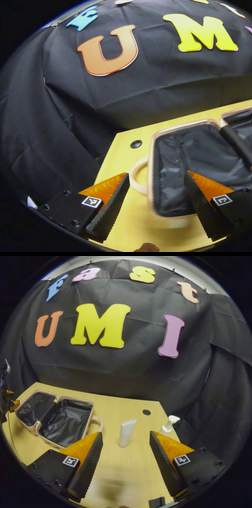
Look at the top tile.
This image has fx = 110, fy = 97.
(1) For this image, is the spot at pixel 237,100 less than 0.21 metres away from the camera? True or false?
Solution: False.
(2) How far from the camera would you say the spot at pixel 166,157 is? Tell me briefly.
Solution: Roughly 0.260 metres.
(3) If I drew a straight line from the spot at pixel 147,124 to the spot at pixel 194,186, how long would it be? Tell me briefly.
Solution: ~0.465 metres
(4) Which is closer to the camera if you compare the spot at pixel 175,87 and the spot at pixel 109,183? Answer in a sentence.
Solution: The spot at pixel 109,183 is in front.
